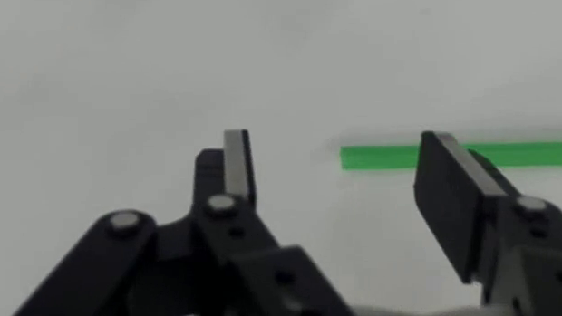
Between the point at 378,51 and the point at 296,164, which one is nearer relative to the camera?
the point at 378,51

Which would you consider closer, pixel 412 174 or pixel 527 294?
pixel 527 294

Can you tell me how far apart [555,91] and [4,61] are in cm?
20.2

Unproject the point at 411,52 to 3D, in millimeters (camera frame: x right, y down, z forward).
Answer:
(43, -36, 213)

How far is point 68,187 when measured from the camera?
0.256 meters

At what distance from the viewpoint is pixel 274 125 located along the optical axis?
23.1cm

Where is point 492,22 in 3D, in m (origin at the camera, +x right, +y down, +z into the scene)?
(0.068, -0.044, 0.205)

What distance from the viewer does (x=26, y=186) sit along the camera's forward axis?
0.259 metres

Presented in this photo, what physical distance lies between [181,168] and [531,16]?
13.5 centimetres

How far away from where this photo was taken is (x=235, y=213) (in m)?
0.119

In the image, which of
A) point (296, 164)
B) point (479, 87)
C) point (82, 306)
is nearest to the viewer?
point (82, 306)

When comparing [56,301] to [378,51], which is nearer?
[56,301]

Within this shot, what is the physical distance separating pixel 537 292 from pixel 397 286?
151 millimetres

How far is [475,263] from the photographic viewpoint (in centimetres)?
13.8

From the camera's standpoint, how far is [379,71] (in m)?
0.217

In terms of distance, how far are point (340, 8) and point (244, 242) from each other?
0.123 meters

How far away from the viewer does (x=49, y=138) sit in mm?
249

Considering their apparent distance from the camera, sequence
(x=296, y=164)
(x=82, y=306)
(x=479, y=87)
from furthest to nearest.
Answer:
(x=296, y=164), (x=479, y=87), (x=82, y=306)

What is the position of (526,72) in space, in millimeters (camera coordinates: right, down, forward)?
(79, -28, 210)

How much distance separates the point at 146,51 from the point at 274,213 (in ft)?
0.261

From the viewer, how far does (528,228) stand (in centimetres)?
12.2

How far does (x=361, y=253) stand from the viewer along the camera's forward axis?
9.63 inches

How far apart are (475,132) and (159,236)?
0.138 metres
